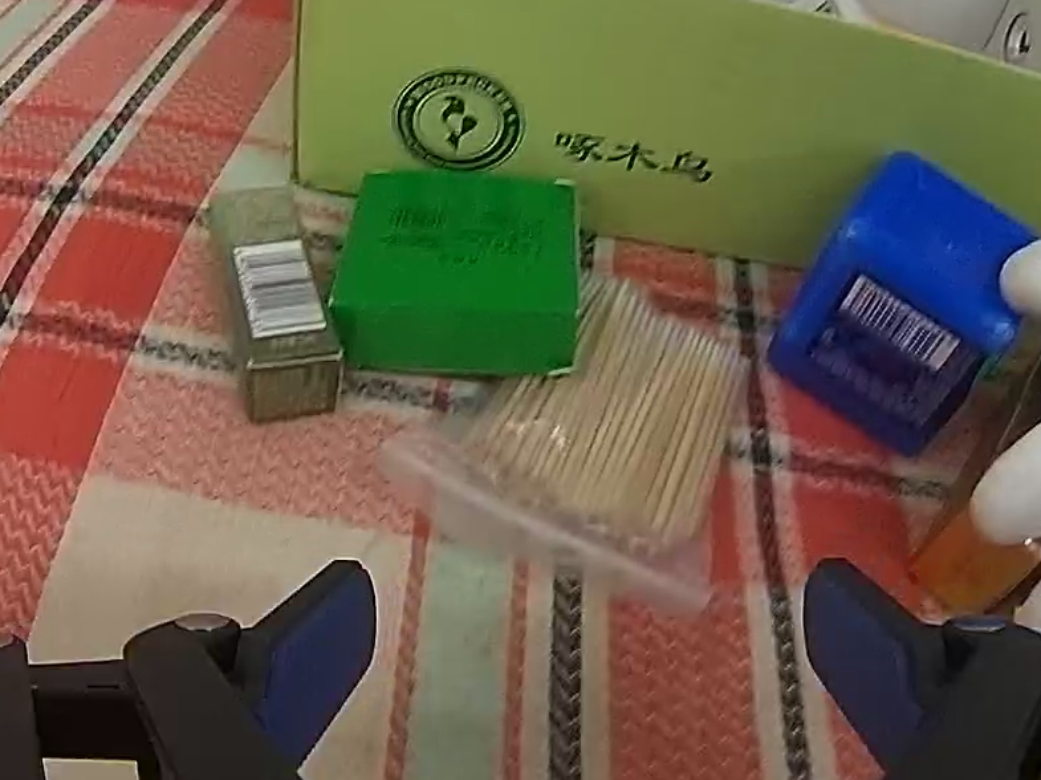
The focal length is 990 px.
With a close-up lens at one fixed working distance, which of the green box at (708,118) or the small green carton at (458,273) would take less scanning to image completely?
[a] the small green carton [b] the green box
a
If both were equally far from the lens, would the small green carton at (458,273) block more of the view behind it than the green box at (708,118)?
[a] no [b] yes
a
